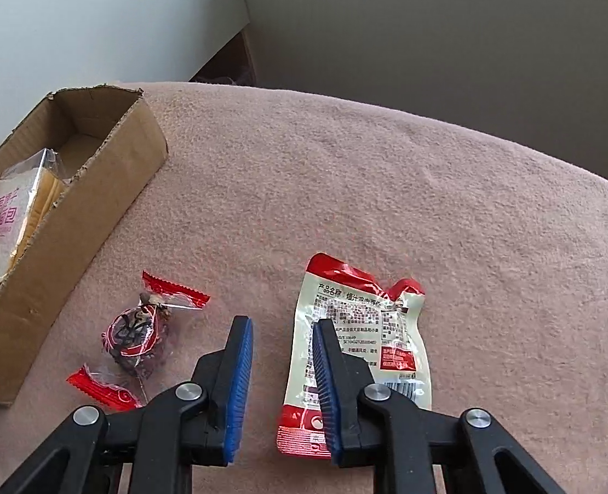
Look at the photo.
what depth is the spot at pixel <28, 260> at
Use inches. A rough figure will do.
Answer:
6 inches
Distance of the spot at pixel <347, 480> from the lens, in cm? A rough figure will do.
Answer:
14 centimeters
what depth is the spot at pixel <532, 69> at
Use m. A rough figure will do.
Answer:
0.49 meters
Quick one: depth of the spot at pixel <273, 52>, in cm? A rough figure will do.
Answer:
70 centimeters
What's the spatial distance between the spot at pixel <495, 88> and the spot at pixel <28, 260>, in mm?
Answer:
779 millimeters
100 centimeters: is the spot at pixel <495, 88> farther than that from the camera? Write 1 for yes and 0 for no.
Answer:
0
